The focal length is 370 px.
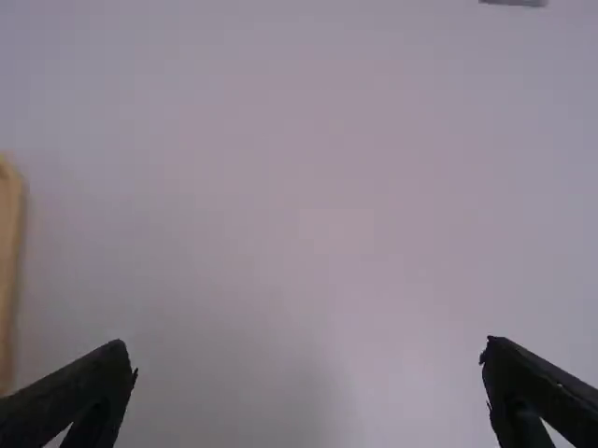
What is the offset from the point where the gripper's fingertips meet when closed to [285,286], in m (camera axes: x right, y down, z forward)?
(-0.011, -0.005, 0.090)

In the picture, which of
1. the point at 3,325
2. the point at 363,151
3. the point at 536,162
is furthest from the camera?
the point at 536,162

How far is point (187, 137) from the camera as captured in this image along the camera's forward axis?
0.666ft

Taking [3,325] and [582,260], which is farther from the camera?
[582,260]

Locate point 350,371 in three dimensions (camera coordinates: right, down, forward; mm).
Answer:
(21, 70, 177)

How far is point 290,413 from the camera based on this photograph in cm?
16.5

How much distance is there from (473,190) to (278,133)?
4.98 inches

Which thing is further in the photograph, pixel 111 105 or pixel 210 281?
pixel 111 105

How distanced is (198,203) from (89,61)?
0.11m

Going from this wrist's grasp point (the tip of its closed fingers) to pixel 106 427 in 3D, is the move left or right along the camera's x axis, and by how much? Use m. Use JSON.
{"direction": "left", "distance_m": 0.047}

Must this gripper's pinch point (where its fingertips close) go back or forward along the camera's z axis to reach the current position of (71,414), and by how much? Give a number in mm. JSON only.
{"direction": "back", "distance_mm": 23}

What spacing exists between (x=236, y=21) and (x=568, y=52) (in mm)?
270

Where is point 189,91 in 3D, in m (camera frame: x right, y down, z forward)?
(-0.069, -0.080, 0.214)

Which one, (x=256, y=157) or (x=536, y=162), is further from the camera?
(x=536, y=162)

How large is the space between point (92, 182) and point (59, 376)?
13.8 cm

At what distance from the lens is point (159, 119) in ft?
0.67

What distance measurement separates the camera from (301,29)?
0.817 feet

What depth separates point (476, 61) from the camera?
27.3 centimetres

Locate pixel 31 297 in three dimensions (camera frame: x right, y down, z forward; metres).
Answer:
(-0.123, 0.031, 0.161)

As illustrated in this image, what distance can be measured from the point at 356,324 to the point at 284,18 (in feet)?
0.68

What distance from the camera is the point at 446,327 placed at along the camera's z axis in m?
0.19

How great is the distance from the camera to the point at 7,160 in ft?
0.56

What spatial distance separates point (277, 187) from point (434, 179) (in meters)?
0.10

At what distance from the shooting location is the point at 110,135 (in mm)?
195

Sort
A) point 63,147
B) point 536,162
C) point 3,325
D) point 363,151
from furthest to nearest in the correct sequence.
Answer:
point 536,162, point 363,151, point 63,147, point 3,325

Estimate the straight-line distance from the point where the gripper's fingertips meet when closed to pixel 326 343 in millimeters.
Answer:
88

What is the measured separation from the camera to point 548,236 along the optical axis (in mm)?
229
